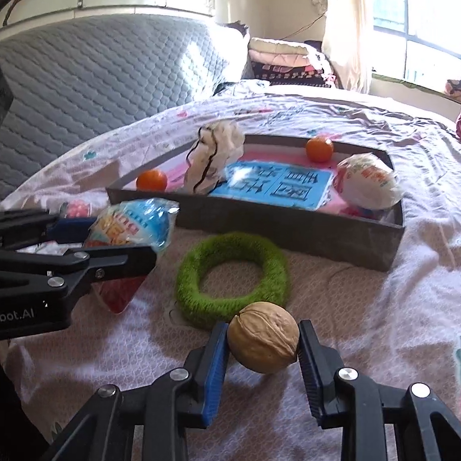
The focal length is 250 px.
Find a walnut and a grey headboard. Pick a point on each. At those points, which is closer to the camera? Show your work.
Walnut: pixel (263, 337), depth ≈ 10.0 cm
Grey headboard: pixel (87, 97), depth ≈ 52.2 cm
Compare the depths: 10.0 < 52.2
Closer: walnut
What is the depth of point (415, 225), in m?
0.200
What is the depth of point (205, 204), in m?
0.190
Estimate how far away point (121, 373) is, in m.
0.116
